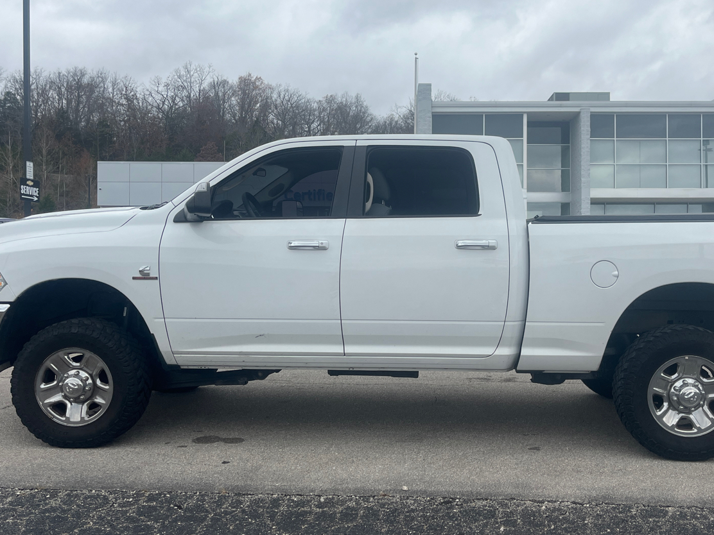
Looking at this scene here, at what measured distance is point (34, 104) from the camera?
67.9 metres

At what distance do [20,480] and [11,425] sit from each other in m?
1.34

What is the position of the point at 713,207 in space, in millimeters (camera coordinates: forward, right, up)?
(33191, 16513, 2778)

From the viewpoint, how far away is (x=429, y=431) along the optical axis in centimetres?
531

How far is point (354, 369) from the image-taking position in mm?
4879

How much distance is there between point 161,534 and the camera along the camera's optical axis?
357 cm

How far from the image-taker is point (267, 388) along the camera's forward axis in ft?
22.7

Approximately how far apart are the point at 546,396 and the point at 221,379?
9.61 ft

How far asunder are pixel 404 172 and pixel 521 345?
1365 mm

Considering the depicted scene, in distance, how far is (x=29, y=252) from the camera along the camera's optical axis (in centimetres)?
494

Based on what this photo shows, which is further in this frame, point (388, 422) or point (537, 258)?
point (388, 422)

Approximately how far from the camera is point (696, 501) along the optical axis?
3.83 meters

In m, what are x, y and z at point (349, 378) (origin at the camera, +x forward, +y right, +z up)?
(7.21, -0.07, -1.08)

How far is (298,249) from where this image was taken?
473 centimetres

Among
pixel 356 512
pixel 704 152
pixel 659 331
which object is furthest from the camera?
pixel 704 152

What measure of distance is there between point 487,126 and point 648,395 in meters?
28.4

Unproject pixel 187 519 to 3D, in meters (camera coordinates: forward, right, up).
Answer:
(3.74, -0.84, -1.26)

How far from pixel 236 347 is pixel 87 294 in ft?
4.16

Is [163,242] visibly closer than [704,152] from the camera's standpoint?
Yes

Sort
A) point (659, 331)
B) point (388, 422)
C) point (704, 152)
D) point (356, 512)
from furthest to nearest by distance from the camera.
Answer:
point (704, 152)
point (388, 422)
point (659, 331)
point (356, 512)

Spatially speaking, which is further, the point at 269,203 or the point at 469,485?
the point at 269,203

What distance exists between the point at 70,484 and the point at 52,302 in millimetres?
1516

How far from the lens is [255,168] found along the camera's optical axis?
5001 millimetres
